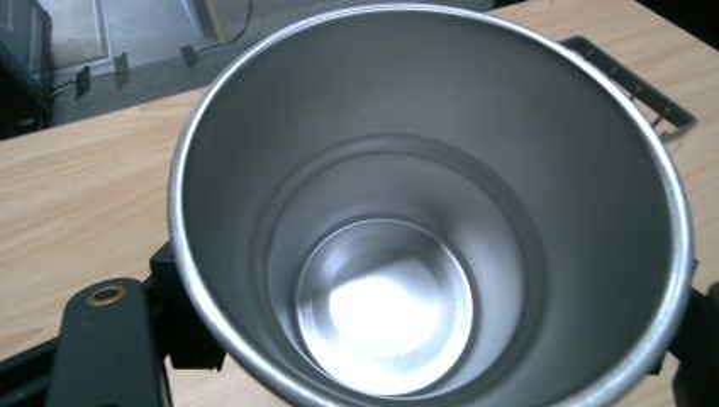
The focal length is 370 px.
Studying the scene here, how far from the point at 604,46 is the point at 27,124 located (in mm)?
1490

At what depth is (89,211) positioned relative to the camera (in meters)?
0.287

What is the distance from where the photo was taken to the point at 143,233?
276 millimetres

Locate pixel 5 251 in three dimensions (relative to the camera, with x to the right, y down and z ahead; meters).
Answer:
(-0.259, 0.035, 0.267)

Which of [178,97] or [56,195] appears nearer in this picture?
[56,195]

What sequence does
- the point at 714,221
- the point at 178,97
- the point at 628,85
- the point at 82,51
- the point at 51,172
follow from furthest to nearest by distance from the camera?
the point at 82,51 → the point at 178,97 → the point at 51,172 → the point at 714,221 → the point at 628,85

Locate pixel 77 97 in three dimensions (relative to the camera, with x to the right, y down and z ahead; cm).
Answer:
(-98.8, -37.2, 127.6)

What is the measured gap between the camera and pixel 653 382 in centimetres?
22.1

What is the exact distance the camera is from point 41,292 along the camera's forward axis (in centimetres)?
25.1

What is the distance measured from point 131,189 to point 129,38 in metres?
1.520

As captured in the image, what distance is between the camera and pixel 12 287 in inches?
9.95

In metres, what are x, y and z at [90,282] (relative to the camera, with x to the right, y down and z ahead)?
(-0.188, 0.055, 0.255)

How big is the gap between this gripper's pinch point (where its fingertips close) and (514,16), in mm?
432

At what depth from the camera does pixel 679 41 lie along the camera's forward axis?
41.1 cm

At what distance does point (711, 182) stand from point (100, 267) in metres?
0.482

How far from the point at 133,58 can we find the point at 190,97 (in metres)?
1.328

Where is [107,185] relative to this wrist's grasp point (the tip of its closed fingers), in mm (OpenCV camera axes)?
(-217, -17, 189)

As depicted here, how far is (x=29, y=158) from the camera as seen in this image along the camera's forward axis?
1.035 ft

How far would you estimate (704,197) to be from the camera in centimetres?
29.5

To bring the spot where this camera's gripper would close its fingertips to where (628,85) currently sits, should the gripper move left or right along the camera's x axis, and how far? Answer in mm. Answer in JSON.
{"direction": "right", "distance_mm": 156}

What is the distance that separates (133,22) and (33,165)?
1550mm

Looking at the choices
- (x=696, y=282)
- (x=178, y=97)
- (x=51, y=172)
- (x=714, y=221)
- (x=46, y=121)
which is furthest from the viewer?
(x=46, y=121)

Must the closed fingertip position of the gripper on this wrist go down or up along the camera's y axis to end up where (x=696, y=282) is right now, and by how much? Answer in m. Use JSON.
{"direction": "down", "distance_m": 0.054}

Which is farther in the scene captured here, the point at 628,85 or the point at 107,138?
the point at 107,138

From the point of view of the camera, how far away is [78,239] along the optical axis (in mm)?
273

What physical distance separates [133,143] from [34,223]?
95mm
